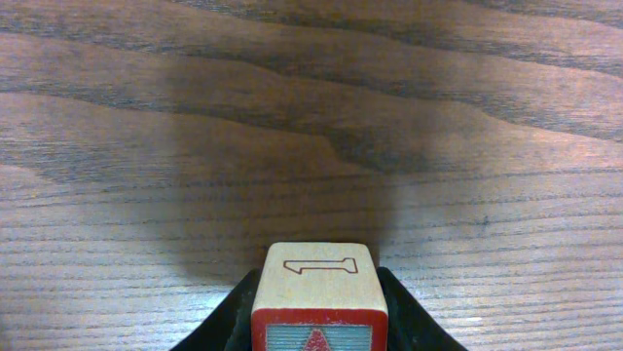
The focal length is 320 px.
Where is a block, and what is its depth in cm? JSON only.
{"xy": [318, 312], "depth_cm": 6.6}
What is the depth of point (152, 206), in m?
0.087
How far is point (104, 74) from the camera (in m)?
0.078
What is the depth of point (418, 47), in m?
0.082
